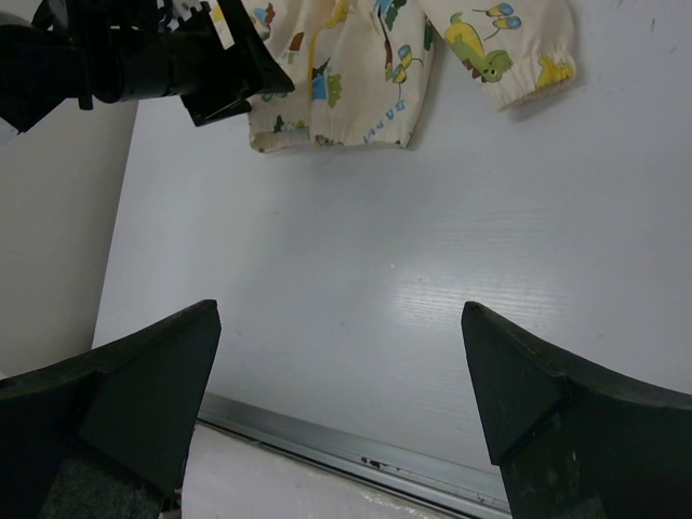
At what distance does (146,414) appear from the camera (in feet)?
0.320

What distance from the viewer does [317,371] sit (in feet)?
1.515

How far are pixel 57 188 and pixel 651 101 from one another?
887 millimetres

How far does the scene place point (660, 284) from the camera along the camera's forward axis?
30.1 cm

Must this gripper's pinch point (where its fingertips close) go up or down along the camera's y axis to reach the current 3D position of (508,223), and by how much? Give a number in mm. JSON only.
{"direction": "up", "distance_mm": 48}

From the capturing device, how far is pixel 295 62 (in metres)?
0.536

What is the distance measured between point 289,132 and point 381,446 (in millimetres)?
380

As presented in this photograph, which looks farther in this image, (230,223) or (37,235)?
(37,235)

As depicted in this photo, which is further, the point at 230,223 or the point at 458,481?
the point at 230,223

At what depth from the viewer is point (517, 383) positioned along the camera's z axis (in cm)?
9.8

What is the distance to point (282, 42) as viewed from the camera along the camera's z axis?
1.861 ft

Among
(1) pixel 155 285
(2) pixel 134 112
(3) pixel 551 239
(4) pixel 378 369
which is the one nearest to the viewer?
(3) pixel 551 239

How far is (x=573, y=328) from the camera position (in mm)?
328

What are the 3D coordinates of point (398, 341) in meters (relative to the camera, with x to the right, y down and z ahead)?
(0.041, 0.082, 0.413)

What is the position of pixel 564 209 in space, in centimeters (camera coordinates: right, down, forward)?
(17.2, -3.9, 34.7)

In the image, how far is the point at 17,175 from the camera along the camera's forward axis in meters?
0.716

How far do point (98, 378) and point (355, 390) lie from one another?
372mm

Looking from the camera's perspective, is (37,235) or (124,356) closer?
(124,356)

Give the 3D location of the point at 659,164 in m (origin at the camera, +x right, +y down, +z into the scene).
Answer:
(0.227, -0.069, 0.314)

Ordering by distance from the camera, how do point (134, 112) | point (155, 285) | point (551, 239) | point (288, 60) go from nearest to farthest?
point (551, 239) < point (288, 60) < point (155, 285) < point (134, 112)

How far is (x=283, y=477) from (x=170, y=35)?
0.446 metres

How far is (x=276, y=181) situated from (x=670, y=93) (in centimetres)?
41.7

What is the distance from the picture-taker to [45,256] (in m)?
0.747

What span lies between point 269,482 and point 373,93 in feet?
1.440

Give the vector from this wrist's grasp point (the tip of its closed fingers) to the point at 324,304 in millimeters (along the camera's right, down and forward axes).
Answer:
(-28, 34, 323)

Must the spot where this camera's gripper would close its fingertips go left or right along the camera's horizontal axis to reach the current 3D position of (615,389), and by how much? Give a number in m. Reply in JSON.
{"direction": "right", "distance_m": 0.051}

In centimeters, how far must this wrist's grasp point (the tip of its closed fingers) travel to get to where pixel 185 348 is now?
5.2
